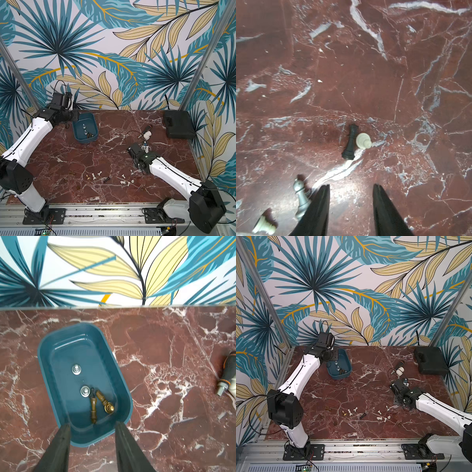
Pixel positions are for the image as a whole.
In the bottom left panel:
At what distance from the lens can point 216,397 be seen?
0.451 meters

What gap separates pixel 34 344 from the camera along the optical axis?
33.4cm

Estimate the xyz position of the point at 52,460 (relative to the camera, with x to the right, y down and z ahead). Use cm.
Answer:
(-3.1, 4.7, 5.7)

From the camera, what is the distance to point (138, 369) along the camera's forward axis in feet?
1.328

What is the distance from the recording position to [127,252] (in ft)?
1.053

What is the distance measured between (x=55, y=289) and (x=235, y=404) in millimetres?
610

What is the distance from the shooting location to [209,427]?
0.413m

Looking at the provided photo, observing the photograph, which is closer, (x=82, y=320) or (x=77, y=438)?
(x=77, y=438)

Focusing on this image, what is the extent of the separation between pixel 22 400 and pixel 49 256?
0.326 metres

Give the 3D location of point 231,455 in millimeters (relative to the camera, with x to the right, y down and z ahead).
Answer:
(286, 246, 406)

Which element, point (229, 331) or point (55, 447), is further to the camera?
point (229, 331)

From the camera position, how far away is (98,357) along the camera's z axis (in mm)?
373

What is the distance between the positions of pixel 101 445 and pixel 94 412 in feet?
0.247

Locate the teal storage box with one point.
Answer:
(47, 362)

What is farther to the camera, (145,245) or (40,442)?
(145,245)

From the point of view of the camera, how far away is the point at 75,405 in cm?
31.8

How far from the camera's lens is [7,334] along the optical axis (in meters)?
0.320

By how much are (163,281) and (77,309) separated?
0.276 m
